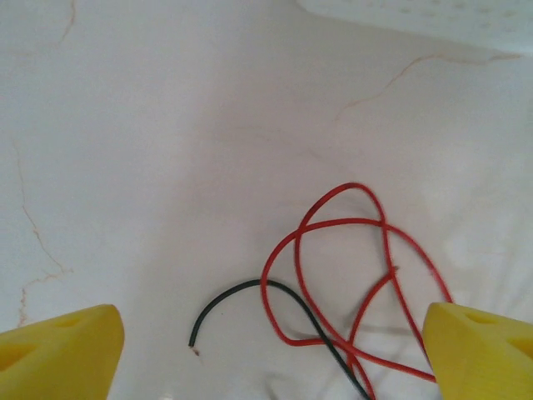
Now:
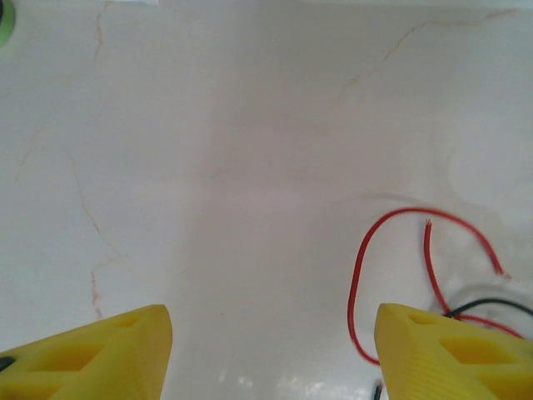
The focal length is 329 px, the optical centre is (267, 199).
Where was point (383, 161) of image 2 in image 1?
[378, 193]
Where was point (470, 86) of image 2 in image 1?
[472, 125]
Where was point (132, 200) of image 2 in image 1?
[86, 206]
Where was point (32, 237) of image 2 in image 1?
out of view
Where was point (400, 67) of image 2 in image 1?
[404, 95]
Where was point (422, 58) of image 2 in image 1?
[426, 90]
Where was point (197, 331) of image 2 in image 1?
[147, 370]
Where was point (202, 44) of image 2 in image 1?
[192, 41]
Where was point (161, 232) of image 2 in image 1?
[118, 248]
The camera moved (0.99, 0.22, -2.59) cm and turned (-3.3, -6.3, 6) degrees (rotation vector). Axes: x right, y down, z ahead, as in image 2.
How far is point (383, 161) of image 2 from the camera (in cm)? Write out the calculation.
Match in image 1: (378, 193)
Lens distortion: small
With the camera's turn undone = (378, 193) rotated by (3.3, 6.3, -6) degrees = (418, 159)
Parallax in x = 418 - 383 = 35 px
Pixels from centre = 418 - 267 = 151 px
Depth = (focal length * move right - pixels from centre * move ahead) / parallax = (329 * 0.99 - 151 * (-2.59)) / 35 = (325.71 - (-391.09)) / 35 = 716.8 / 35 = 20.5 cm
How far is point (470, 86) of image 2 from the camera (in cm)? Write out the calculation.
Match in image 1: (472, 125)
Lens distortion: small
With the camera's turn undone = (472, 125) rotated by (3.3, 6.3, -6) degrees = (519, 73)
Parallax in x = 519 - 470 = 49 px
Pixels from centre = 519 - 267 = 252 px
Depth = (focal length * move right - pixels from centre * move ahead) / parallax = (329 * 0.99 - 252 * (-2.59)) / 49 = (325.71 - (-652.68)) / 49 = 978.39 / 49 = 20.0 cm
